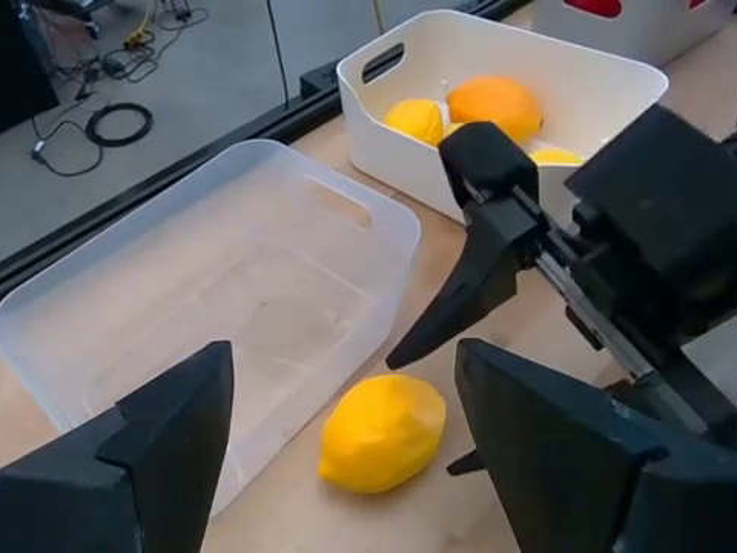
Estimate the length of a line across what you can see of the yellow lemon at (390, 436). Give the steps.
Real size ~ 5.4 cm
Edge pixels: (329, 419), (437, 450)
Size in pixels = sqrt((437 - 329)**2 + (450 - 419)**2) = 112 px
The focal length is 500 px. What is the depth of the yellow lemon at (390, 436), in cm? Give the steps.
Depth = focal length * real size / size in pixels = 500 * 5.4 / 112 = 24.1 cm
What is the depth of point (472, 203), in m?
0.212
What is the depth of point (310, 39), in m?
2.394
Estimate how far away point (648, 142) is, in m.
0.146
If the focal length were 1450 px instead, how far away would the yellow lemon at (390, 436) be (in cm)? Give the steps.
Depth = focal length * real size / size in pixels = 1450 * 5.4 / 112 = 69.9 cm
